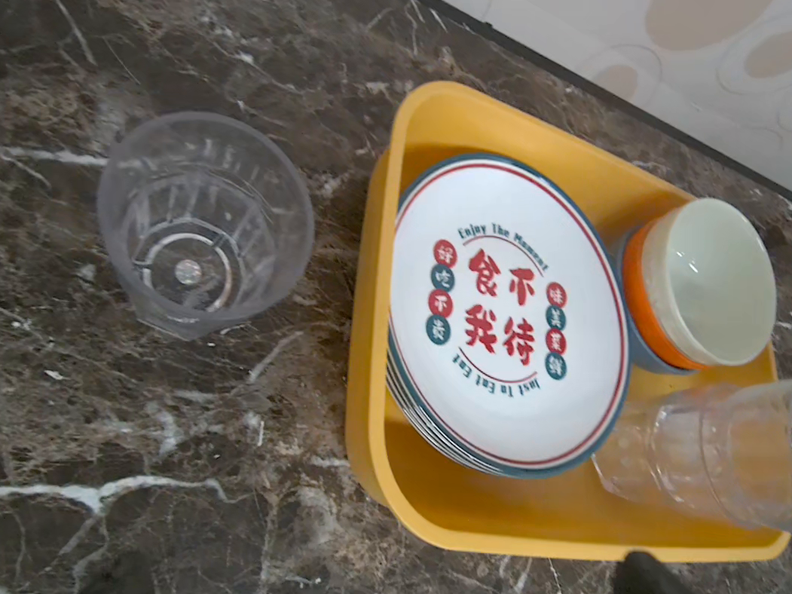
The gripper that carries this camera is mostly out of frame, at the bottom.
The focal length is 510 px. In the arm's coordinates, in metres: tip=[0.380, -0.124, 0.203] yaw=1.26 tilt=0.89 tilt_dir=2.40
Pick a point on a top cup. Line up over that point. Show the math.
Top cup: at (699, 280)
Where the gripper would land: (204, 519)
Offset right in the image ≈ 0.361 m
Offset up in the image ≈ 0.157 m
Image right, in the arm's axes = (cos(yaw), sin(yaw)) = (cos(1.26), sin(1.26)) = (0.306, 0.952)
Image up, in the arm's axes = (-sin(yaw), cos(yaw)) = (-0.952, 0.306)
Move = offset right * image right + offset up * image up = 0.361 * (0.306, 0.952) + 0.157 * (-0.952, 0.306) = (-0.039, 0.392) m
Goal = tip + move = (0.380, -0.124) + (-0.039, 0.392) = (0.341, 0.268) m
Length of the move = sqrt((-0.039)^2 + 0.392^2) = 0.394 m
Lined up before the move (within 0.02 m)? 0.394 >= 0.02, so no
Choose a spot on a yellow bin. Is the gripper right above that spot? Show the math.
Yellow bin: at (568, 503)
Where the gripper would land: (204, 519)
Offset right in the image ≈ 0.244 m
Offset up in the image ≈ 0.001 m
Image right, in the arm's axes = (cos(yaw), sin(yaw)) = (cos(1.26), sin(1.26)) = (0.306, 0.952)
Image up, in the arm's axes = (-sin(yaw), cos(yaw)) = (-0.952, 0.306)
Move = offset right * image right + offset up * image up = 0.244 * (0.306, 0.952) + 0.001 * (-0.952, 0.306) = (0.074, 0.233) m
Goal = tip + move = (0.380, -0.124) + (0.074, 0.233) = (0.454, 0.109) m
Length of the move = sqrt(0.074^2 + 0.233^2) = 0.244 m
Lined up (within 0.02 m)? 0.244 >= 0.02, so no
